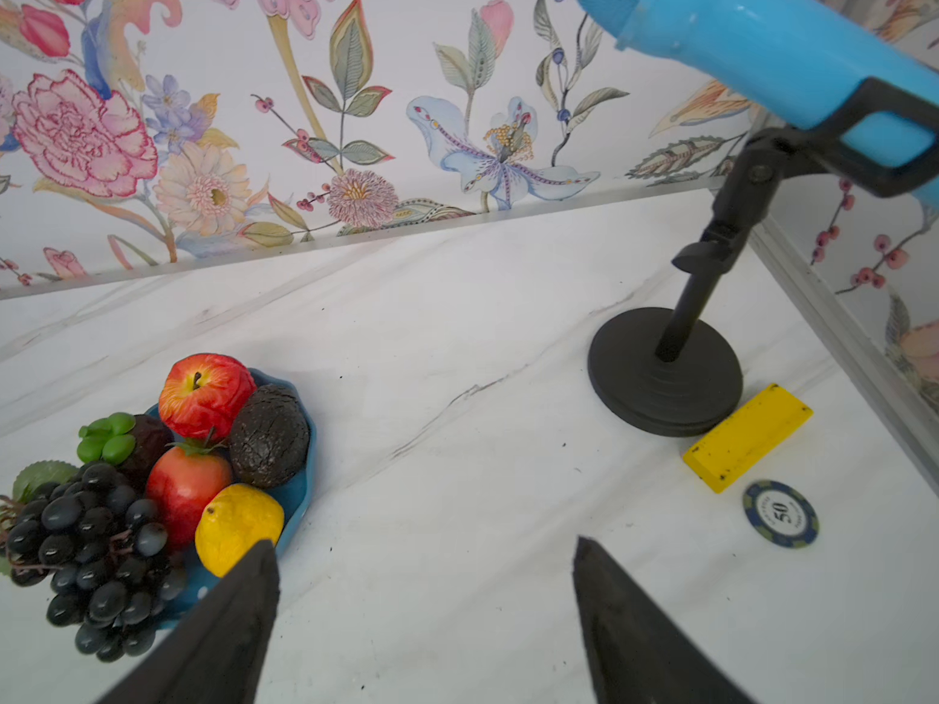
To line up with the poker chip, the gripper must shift right.
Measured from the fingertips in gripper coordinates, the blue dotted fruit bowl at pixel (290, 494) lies 109mm left, 161mm down and 175mm forward.
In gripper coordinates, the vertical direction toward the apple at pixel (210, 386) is down.
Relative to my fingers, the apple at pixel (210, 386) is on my left.
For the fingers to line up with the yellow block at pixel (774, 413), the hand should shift 252mm right.
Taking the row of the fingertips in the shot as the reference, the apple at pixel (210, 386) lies above it.
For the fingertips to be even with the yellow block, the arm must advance 180mm.
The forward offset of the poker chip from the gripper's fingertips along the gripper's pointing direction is 131mm.
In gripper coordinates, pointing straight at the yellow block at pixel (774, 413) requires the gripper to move down.
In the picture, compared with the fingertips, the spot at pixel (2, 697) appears lower.
